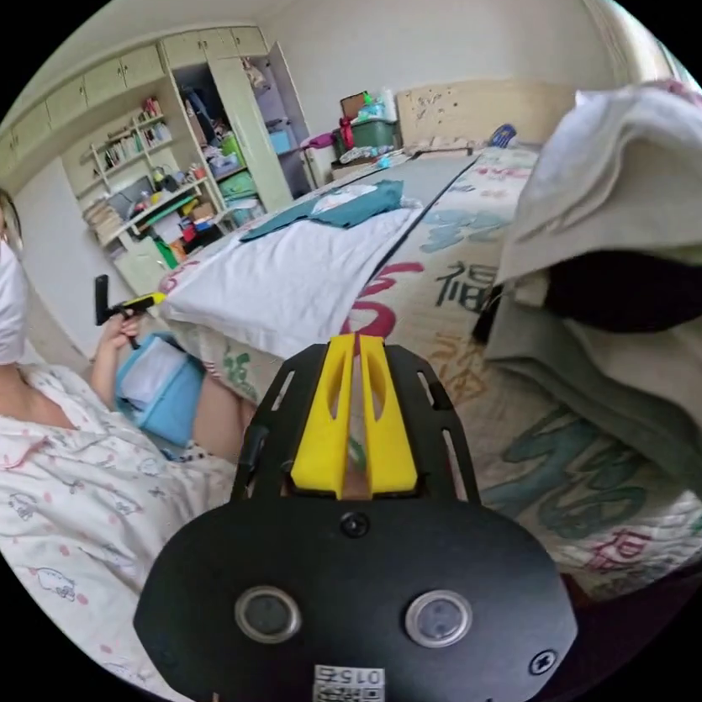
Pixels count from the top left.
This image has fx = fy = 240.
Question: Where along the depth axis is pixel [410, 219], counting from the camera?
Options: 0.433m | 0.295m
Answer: 0.433m

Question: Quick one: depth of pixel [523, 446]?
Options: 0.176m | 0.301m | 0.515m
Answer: 0.176m

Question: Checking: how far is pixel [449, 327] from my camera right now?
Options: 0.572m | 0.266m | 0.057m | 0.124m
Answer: 0.266m

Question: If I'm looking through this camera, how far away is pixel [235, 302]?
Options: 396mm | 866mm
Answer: 396mm

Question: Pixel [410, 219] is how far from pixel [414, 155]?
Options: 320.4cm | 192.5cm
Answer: 192.5cm

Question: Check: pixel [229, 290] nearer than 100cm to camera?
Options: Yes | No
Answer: Yes

